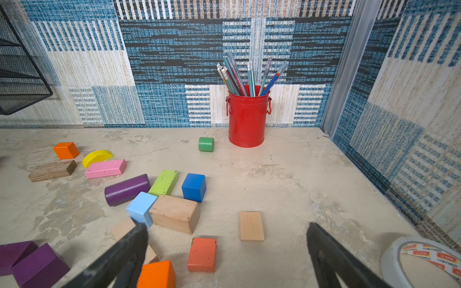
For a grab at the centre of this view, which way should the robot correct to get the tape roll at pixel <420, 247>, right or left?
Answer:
right
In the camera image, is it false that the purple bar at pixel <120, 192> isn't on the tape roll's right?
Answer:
no
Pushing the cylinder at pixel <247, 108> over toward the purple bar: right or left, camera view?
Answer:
left
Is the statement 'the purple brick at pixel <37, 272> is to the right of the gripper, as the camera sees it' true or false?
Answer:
false
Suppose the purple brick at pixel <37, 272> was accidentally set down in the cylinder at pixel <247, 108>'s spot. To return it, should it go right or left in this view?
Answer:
left
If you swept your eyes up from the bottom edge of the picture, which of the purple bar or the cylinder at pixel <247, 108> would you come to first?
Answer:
the purple bar
